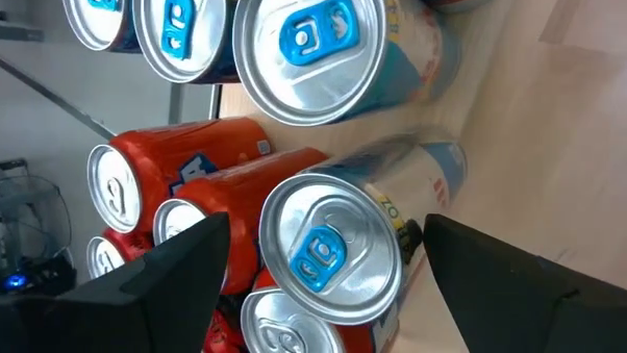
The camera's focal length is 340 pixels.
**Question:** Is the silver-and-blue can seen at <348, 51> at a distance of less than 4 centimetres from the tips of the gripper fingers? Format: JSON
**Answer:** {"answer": false}

